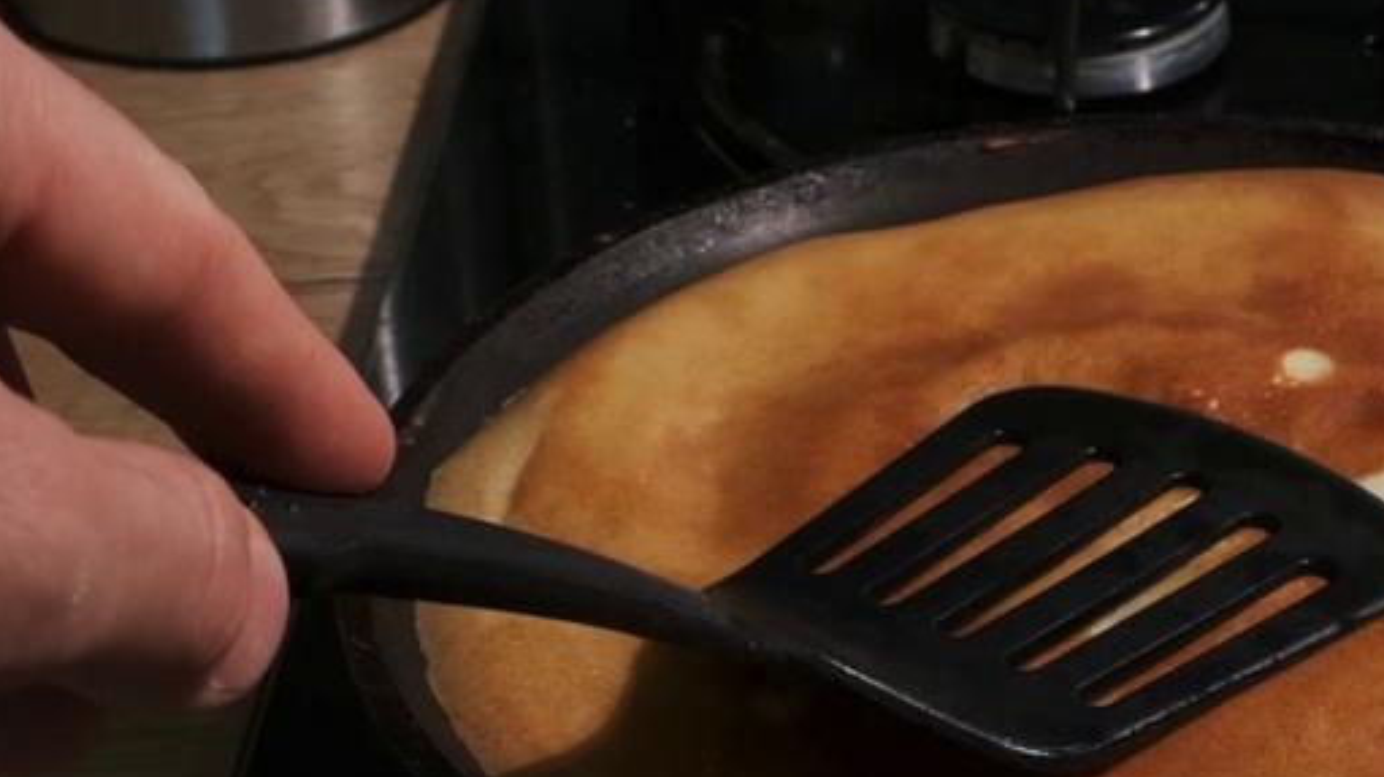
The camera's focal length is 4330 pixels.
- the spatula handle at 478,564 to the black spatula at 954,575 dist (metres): 0.086
